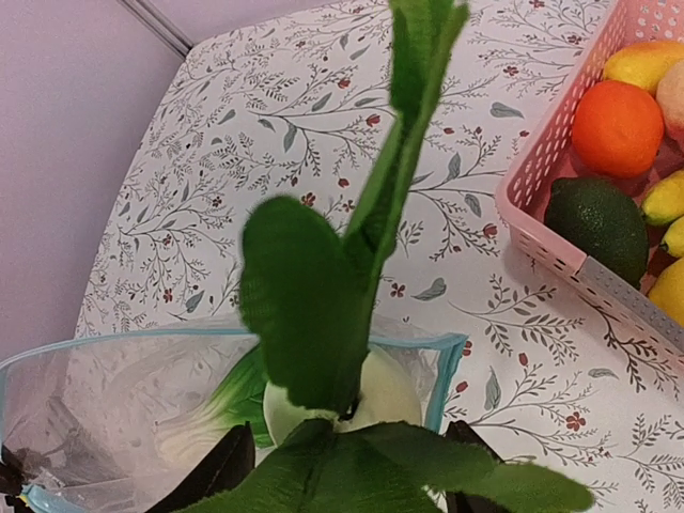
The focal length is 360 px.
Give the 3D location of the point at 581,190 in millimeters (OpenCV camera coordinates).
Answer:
(150, -40, 194)

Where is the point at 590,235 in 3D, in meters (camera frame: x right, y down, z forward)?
(0.148, -0.011, 0.184)

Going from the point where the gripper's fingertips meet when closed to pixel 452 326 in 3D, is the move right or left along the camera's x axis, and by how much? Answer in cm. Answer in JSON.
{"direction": "right", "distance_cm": 8.0}

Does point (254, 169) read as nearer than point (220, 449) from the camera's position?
No

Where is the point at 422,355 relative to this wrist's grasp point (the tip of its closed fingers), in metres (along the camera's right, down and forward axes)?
(0.057, 0.021, 0.163)

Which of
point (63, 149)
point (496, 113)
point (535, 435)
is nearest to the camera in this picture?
point (535, 435)

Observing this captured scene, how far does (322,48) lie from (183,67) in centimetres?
32.5

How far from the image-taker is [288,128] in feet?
1.305

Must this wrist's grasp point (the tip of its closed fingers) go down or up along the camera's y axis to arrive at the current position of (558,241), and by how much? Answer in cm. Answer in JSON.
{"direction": "up", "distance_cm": 6.0}

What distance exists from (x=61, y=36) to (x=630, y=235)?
0.773 meters

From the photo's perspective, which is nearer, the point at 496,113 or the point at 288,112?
the point at 496,113

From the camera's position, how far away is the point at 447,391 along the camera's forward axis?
0.247 metres

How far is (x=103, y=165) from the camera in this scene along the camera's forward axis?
21.15 inches

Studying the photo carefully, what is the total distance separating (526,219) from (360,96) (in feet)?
0.830

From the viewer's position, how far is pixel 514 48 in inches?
12.14

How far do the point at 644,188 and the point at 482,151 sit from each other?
14.6 cm

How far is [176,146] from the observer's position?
19.30 inches

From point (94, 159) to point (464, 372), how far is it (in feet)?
2.104

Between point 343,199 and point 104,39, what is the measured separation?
22.34 inches

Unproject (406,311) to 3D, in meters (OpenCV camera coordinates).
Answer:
(0.049, 0.044, 0.280)

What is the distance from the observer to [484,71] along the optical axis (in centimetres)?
31.5

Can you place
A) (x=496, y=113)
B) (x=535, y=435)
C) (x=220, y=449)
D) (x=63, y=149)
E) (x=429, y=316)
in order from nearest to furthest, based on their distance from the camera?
(x=220, y=449) → (x=535, y=435) → (x=429, y=316) → (x=496, y=113) → (x=63, y=149)

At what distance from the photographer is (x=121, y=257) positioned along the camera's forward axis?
0.470m

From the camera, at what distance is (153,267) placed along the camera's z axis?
1.400 ft

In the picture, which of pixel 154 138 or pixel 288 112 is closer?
pixel 288 112

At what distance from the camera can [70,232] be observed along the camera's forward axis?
0.497 metres

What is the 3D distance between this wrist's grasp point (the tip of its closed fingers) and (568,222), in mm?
185
